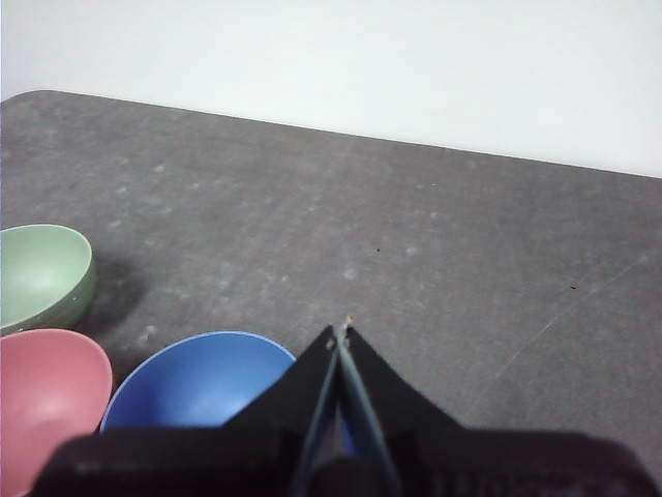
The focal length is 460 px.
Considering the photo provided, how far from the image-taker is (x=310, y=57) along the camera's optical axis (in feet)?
2.471

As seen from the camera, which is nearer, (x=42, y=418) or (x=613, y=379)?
(x=42, y=418)

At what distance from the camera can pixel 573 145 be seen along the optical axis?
2.384ft

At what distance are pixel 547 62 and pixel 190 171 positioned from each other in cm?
54.2

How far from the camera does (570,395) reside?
425 millimetres

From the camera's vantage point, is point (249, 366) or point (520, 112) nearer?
point (249, 366)

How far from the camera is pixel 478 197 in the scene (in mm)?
666

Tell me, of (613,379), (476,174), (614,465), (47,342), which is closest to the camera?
(614,465)

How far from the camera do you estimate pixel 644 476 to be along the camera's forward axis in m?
0.054

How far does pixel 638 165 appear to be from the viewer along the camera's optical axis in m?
0.719

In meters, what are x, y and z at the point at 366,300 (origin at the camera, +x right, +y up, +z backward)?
(0.030, -0.059, -0.511)

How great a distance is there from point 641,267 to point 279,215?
1.476 ft

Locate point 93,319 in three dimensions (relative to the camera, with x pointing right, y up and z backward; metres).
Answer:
(-0.254, -0.075, -0.486)

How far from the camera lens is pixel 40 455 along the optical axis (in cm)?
37.8

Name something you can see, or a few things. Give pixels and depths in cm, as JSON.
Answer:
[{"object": "blue bowl", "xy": [198, 380], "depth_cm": 39.8}, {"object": "red bowl", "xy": [47, 399], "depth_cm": 40.3}]

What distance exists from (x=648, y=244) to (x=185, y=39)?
2.499ft

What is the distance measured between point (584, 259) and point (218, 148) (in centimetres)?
55.8

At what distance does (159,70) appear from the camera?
0.839 m
